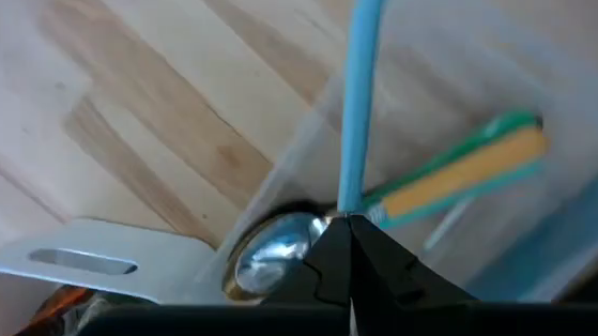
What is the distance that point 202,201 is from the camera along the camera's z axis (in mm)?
244

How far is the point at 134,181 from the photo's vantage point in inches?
9.67

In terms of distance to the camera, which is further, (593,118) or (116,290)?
(593,118)

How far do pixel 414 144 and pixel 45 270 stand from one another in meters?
0.219

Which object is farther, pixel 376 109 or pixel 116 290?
pixel 376 109

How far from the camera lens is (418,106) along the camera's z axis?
0.215m

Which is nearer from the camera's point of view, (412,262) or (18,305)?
(412,262)

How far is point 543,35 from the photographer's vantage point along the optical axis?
19.9 cm

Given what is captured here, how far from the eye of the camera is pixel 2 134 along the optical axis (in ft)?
0.812

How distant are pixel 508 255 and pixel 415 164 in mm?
92

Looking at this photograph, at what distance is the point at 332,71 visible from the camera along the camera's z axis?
0.216 metres

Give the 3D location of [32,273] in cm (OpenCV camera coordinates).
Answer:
(-13.4, 5.3, 17.9)

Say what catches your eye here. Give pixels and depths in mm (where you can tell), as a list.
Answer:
- green-and-yellow-handled utensil (472, 169): 191 mm
- shiny metal spoon bowl (274, 257): 203 mm
- light-blue handle (346, 201)

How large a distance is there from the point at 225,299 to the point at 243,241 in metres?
0.034

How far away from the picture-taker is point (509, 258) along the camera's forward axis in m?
0.230

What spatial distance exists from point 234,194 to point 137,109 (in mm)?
85

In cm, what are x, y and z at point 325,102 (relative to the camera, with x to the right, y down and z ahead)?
(1.7, -4.2, 22.1)

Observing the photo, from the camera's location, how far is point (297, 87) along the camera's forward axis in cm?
22.0
